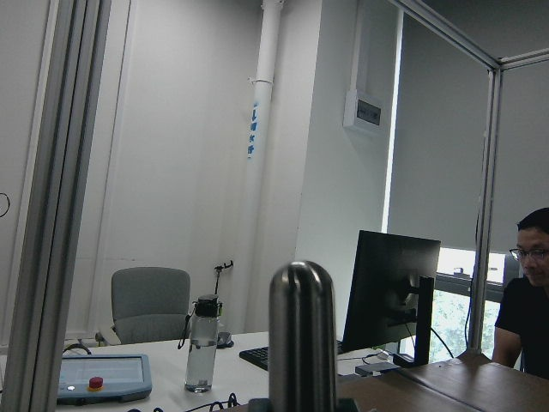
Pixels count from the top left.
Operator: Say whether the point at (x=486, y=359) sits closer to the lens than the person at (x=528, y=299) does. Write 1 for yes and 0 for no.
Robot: 1
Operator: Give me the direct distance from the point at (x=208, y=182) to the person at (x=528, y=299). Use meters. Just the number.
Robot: 2.1
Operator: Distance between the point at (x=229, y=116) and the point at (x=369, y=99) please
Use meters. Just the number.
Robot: 1.0
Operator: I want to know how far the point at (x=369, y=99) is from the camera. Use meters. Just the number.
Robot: 2.8
